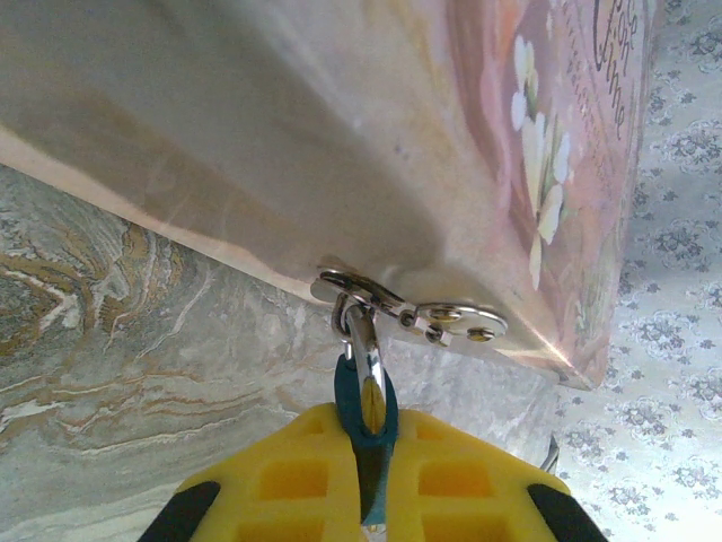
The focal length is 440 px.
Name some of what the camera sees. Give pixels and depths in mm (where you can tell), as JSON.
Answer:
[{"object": "pink box", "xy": [339, 136]}, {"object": "blue padlock", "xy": [352, 401], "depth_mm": 81}, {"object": "silvery hasp", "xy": [434, 316]}]

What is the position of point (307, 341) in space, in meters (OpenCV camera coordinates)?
(-0.020, 0.027, 0.170)

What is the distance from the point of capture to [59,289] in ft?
0.33

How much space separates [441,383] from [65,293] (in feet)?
0.73

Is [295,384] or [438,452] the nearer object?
[438,452]

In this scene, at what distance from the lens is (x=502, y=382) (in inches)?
14.78

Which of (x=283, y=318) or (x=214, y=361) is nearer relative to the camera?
(x=214, y=361)

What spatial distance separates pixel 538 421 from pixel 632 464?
0.15m

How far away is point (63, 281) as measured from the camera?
100mm

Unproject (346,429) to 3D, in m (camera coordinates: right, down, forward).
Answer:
(-0.002, 0.029, 0.080)

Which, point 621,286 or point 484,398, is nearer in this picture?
point 484,398

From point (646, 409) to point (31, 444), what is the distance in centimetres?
61.5

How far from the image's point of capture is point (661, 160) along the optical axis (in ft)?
1.67

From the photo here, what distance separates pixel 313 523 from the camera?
0.187 ft

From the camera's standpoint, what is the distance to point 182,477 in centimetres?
13.3

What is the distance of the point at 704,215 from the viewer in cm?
48.8

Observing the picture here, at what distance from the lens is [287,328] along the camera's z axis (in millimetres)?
160

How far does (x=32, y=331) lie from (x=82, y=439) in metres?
0.03
